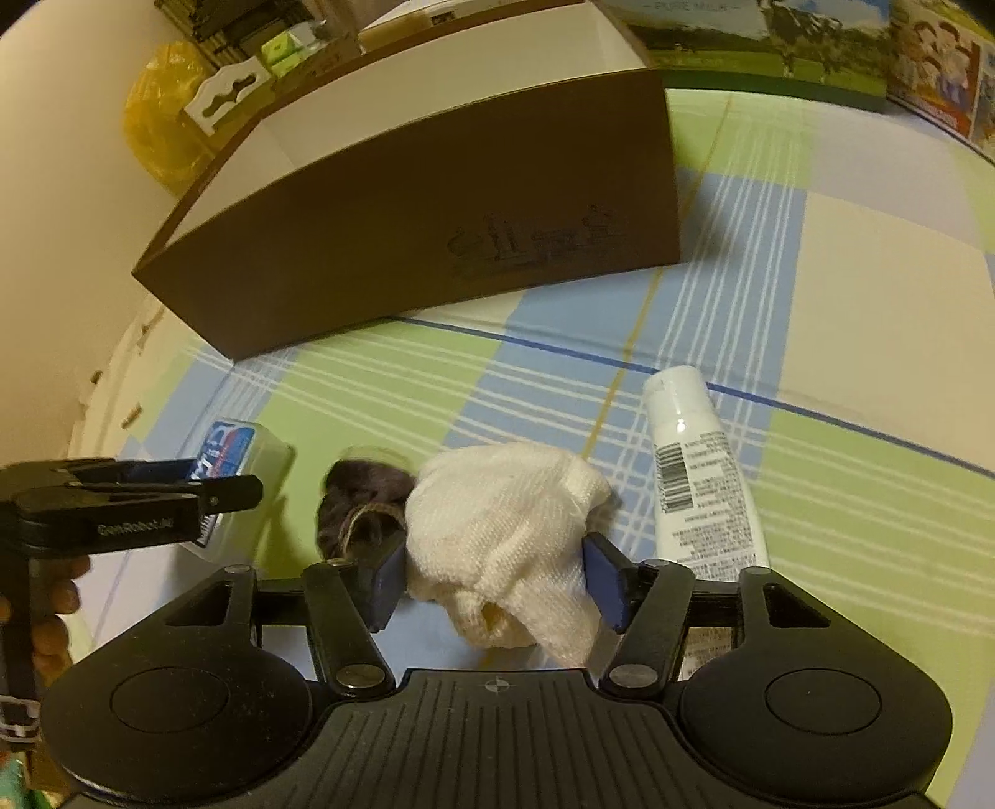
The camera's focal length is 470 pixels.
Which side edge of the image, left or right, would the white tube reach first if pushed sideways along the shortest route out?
Right.

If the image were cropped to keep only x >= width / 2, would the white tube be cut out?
No.

